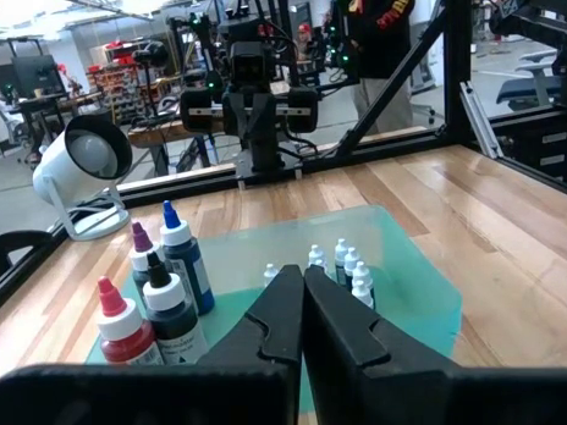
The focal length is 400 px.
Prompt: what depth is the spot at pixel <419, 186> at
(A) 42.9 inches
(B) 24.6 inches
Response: (B) 24.6 inches

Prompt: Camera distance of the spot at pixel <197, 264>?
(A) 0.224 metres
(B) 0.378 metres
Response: (B) 0.378 metres

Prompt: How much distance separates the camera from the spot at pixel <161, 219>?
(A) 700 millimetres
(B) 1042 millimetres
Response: (A) 700 millimetres

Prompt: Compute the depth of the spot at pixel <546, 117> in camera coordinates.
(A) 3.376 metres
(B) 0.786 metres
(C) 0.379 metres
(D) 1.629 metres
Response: (B) 0.786 metres

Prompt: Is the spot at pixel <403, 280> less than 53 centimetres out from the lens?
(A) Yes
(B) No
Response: (A) Yes

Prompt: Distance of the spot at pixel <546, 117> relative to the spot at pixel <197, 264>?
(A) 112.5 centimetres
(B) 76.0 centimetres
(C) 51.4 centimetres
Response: (B) 76.0 centimetres

